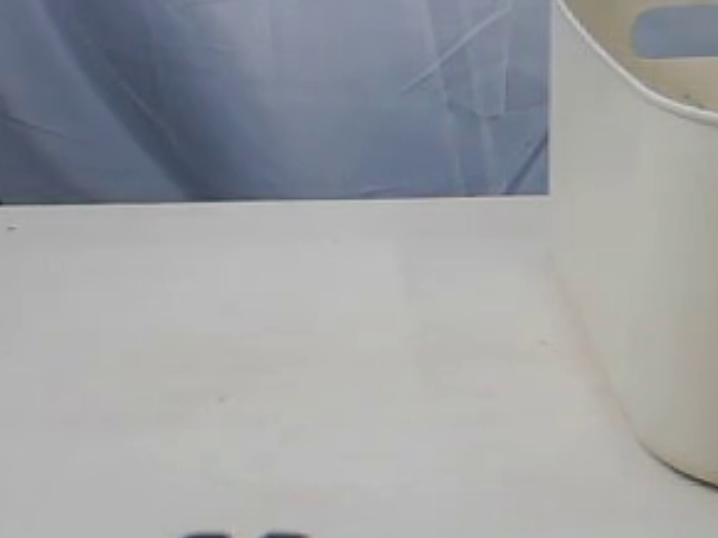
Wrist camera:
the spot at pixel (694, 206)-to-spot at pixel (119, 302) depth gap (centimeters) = 17.9
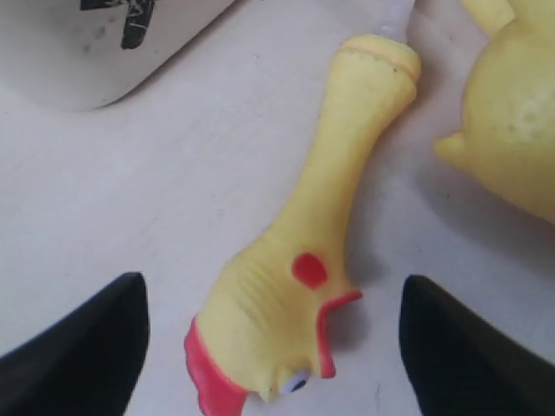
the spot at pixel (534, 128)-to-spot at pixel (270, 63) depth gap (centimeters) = 8.3
